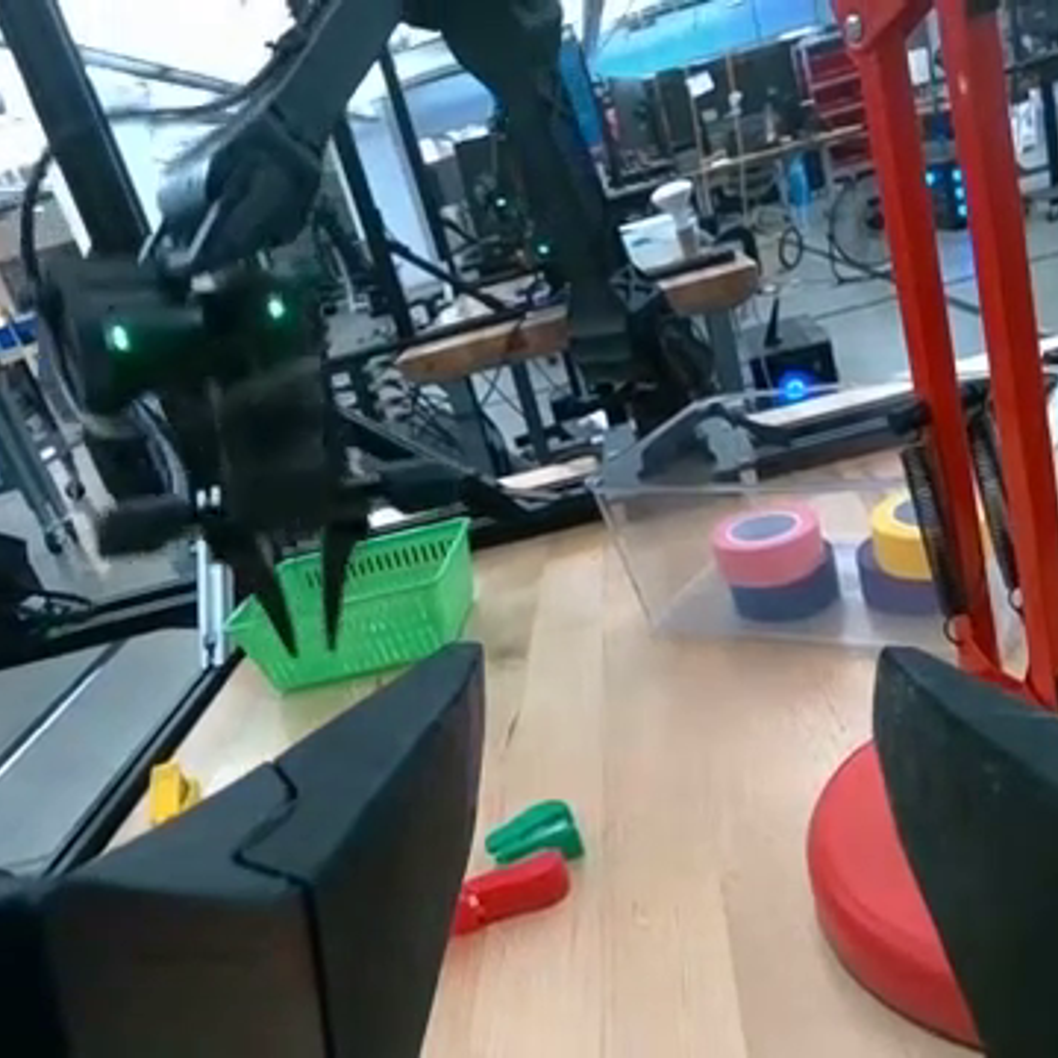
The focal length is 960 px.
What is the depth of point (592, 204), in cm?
67.5
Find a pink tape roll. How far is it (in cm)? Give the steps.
Location: (768, 542)
Edge pixels: (714, 558), (821, 536)
Span in pixels = sqrt((821 - 714)^2 + (558 - 536)^2) = 109 px
Physical span ≈ 5.7 cm
Depth = focal length * physical span / span in pixels = 960 * 5.7 / 109 = 50.2 cm
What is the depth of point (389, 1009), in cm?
7.4
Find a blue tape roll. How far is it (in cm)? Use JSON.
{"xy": [794, 601], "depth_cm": 49.7}
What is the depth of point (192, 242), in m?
0.472
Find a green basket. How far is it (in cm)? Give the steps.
Location: (430, 612)
Edge pixels: (232, 639), (472, 580)
Span in pixels = sqrt((472 - 232)^2 + (639 - 580)^2) = 247 px
Physical span ≈ 15.8 cm
Depth = focal length * physical span / span in pixels = 960 * 15.8 / 247 = 61.4 cm
